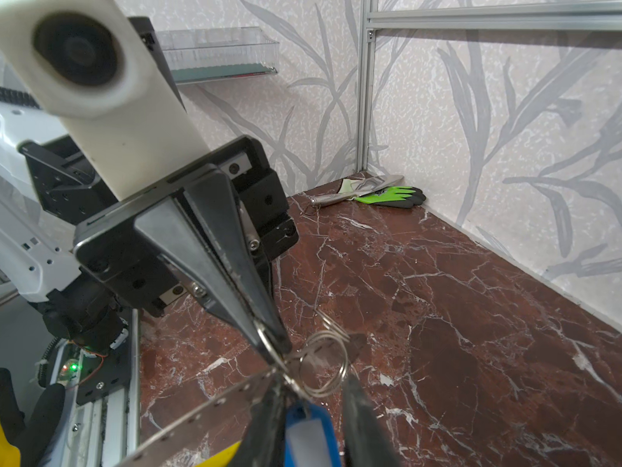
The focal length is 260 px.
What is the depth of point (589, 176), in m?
0.429
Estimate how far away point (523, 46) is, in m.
0.451
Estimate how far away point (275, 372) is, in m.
0.089
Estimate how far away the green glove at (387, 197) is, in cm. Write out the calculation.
Physical span ≈ 18.9 cm
Edges: (356, 197), (425, 197)
Span in the image = 425 - 356 = 69 px
Distance = focal length × physical span / span in the image = 260 × 18.9 / 69 = 71.2 cm
